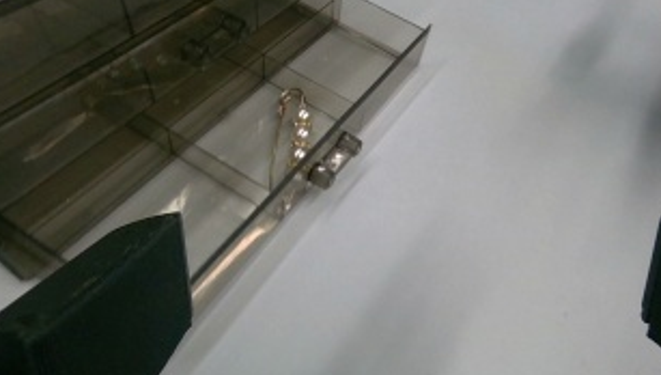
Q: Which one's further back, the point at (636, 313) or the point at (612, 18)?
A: point at (612, 18)
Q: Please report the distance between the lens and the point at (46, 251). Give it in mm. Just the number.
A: 171
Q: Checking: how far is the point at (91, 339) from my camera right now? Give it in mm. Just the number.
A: 64
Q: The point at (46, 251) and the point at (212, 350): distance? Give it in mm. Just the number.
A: 69
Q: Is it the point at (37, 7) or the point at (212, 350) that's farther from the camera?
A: point at (212, 350)
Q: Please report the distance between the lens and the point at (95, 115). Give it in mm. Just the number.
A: 187
